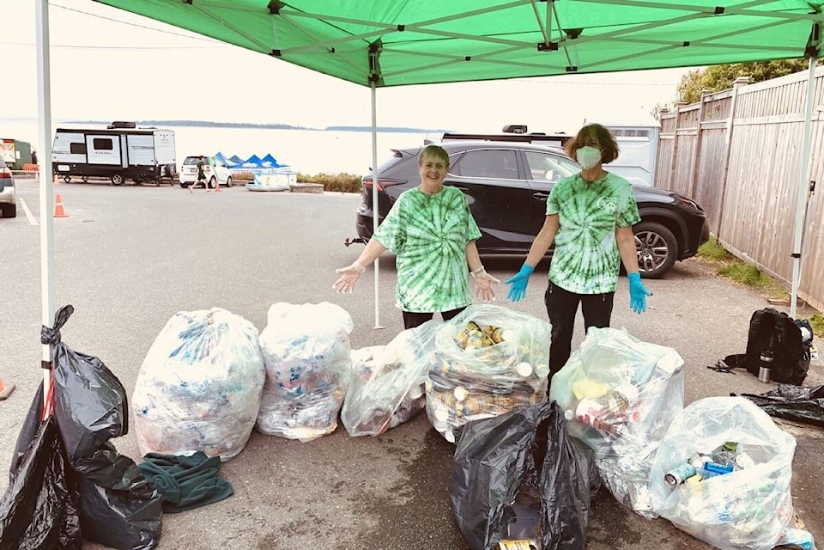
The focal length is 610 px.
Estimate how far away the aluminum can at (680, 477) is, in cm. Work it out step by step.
Opposite edges: (666, 483), (693, 466)
Actual size: about 14.2 cm
Size in pixels = sqrt((693 - 666)^2 + (483 - 466)^2) = 32 px
Distance = focal length * actual size / size in pixels = 610 * 14.2 / 32 = 270.7 cm
